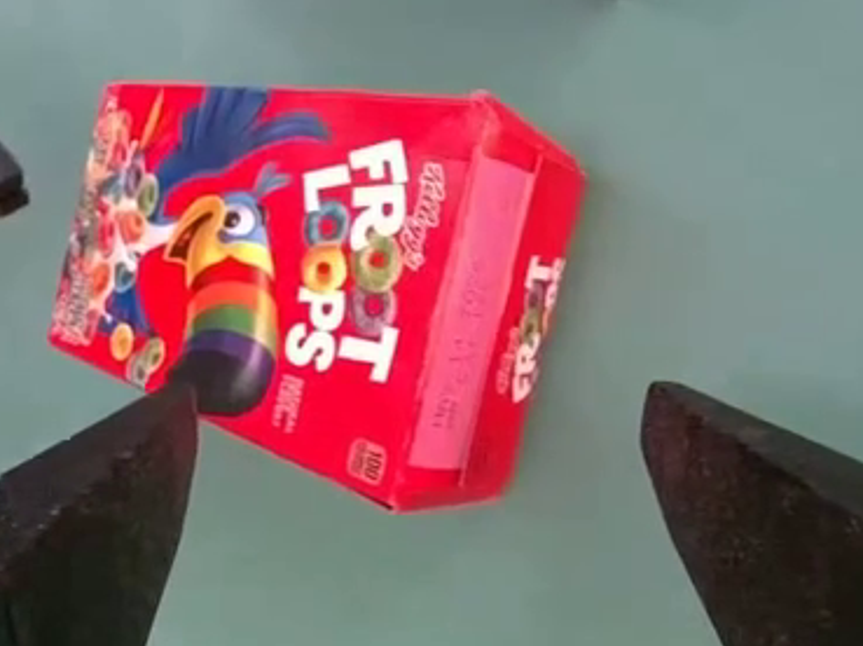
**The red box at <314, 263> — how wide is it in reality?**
75mm, roughly.

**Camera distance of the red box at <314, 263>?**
Somewhere near 156mm.

